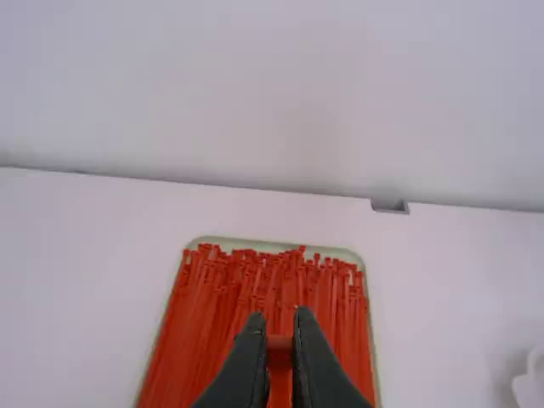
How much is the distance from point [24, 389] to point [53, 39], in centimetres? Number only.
43.9

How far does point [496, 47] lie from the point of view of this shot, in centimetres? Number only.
42.2

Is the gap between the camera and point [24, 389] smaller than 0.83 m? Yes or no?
Yes

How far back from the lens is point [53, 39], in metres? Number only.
0.454

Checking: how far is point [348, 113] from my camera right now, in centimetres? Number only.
50.2

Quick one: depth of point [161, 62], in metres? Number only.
0.468

